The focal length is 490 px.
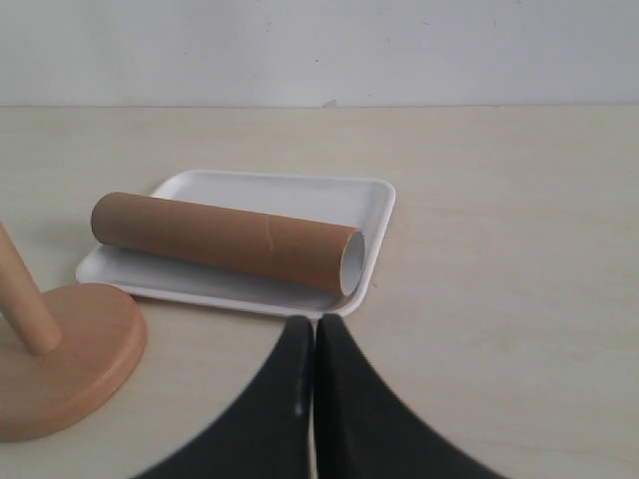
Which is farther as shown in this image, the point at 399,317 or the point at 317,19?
the point at 317,19

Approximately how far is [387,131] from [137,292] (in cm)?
36.7

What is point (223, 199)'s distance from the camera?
21.09 inches

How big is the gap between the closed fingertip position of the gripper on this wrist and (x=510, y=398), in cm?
22.8

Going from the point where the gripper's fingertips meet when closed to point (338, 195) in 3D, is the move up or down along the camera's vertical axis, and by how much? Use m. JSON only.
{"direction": "up", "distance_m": 0.056}

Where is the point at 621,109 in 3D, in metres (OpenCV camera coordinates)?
(0.361, -0.130, 0.591)

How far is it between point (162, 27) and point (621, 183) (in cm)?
62.2

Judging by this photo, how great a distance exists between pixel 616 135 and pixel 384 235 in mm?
301

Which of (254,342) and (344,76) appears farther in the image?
(344,76)

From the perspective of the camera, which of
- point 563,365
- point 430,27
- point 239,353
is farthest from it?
point 430,27

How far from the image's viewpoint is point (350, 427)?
2.81 inches

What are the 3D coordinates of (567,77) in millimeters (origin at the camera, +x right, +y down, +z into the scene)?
(300, -170, 598)

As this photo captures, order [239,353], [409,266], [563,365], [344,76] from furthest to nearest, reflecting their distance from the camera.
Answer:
[344,76]
[409,266]
[239,353]
[563,365]

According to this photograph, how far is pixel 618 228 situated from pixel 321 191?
10.67 inches

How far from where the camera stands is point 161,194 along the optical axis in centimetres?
55.3

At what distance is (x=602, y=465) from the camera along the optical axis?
10.29 inches

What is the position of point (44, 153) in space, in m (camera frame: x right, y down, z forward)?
(-0.396, -0.095, 0.719)

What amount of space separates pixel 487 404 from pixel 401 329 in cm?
7.7

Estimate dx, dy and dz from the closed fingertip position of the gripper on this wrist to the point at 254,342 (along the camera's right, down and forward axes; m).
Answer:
(-0.047, 0.060, 0.244)

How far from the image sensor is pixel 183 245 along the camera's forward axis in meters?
0.414

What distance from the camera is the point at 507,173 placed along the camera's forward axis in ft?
1.672

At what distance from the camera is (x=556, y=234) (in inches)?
16.51

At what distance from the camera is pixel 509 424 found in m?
0.287

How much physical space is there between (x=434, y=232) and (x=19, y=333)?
33.4 centimetres

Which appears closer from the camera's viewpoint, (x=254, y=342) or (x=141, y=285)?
(x=254, y=342)

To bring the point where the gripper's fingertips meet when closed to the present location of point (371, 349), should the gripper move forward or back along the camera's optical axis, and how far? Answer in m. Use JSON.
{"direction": "forward", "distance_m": 0.224}

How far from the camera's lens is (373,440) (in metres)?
0.068
